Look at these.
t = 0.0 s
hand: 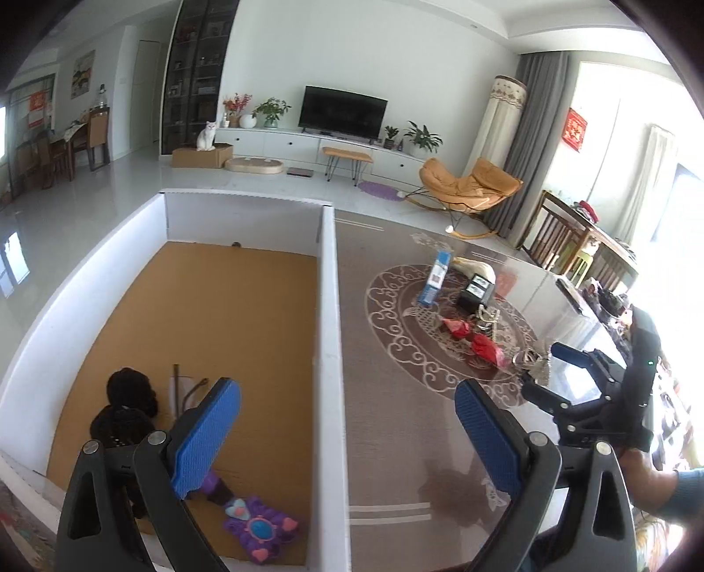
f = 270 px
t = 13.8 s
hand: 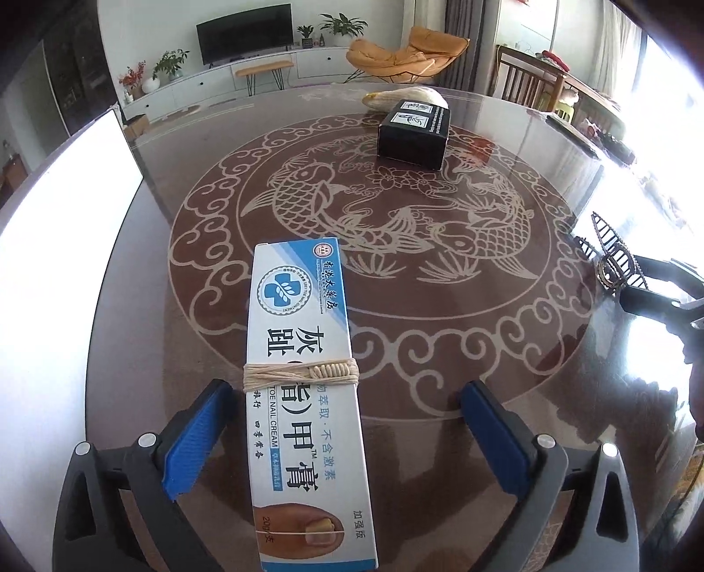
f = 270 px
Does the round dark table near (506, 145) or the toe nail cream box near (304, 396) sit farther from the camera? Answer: Farther: the round dark table
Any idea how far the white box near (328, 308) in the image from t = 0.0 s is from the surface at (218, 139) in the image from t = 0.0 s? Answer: Roughly 3.09 m.
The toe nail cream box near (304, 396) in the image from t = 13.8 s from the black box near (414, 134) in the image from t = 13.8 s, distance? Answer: Looks like 0.21 m.
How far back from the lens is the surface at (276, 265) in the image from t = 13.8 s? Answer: Roughly 0.12 m.
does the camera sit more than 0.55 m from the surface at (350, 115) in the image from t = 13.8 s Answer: No
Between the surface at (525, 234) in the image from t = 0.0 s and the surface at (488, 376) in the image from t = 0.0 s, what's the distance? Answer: Estimated: 2.58 m.
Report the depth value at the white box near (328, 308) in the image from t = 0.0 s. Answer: It's 0.23 m away.
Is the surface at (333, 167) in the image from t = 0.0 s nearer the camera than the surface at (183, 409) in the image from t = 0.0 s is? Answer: No
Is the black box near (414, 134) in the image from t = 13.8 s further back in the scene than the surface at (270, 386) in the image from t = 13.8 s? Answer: Yes
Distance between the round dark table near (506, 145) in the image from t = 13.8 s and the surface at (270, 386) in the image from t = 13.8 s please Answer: Around 0.37 m, point to point.
